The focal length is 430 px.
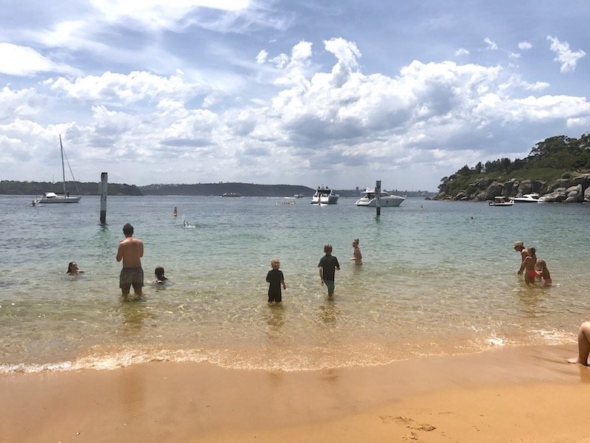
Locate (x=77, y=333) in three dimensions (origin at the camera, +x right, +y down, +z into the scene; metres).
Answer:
(-4.12, 2.11, 8.04)

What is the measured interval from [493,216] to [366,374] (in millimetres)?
57912

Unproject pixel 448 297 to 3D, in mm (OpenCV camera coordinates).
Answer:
(4107, 2019, 11352)

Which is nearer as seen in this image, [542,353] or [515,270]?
[542,353]

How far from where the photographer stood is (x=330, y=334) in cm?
813

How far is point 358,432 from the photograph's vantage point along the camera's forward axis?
4.45m

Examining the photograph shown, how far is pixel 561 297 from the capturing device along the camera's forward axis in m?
11.4

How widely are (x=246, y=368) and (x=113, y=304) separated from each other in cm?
527

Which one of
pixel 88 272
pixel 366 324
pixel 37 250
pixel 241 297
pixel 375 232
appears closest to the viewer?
pixel 366 324

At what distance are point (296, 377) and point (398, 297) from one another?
19.3ft

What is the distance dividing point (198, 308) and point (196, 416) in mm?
5240

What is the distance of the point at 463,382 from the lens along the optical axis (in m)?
5.82

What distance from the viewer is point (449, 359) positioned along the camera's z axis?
22.4 ft

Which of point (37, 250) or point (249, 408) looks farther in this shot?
point (37, 250)

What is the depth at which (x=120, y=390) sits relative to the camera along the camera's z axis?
18.1ft

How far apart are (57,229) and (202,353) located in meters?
30.6

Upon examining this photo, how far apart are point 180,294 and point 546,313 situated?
354 inches

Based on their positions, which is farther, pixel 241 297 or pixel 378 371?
pixel 241 297

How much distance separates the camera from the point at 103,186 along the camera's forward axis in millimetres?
35875

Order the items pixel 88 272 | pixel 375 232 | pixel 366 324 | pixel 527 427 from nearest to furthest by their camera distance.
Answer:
1. pixel 527 427
2. pixel 366 324
3. pixel 88 272
4. pixel 375 232

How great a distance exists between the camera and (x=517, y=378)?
19.5 feet

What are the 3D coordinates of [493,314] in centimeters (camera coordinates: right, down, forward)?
(450, 212, 966)

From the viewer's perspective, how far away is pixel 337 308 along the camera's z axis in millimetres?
10055
